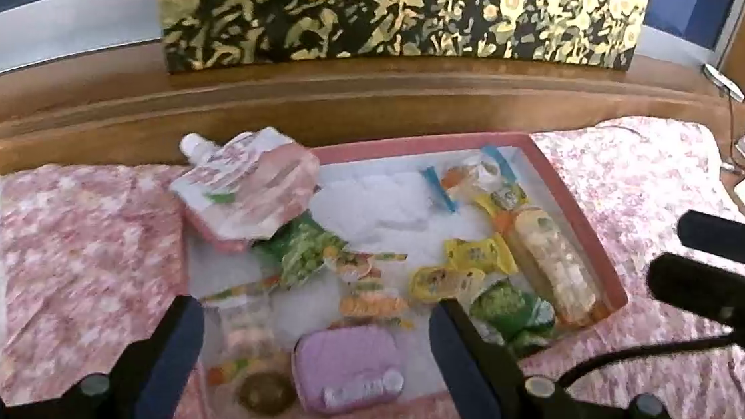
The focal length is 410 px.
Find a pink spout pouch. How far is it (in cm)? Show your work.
Position in the image: (251, 194)
Edge pixels: (177, 196), (317, 182)
Span in the image = sqrt((317 - 177)^2 + (196 - 182)^2) = 141 px
Physical span: about 7.8 cm
Depth = focal length * physical span / span in the image = 410 * 7.8 / 141 = 22.7 cm
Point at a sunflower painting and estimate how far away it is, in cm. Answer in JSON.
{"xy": [398, 7], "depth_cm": 27.5}
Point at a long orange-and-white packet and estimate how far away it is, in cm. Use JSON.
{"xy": [551, 256], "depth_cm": 24.7}
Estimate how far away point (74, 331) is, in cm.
20.7
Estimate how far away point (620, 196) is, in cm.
31.5
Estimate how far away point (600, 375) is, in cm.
20.7
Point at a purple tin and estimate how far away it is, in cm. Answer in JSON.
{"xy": [347, 372], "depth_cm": 19.4}
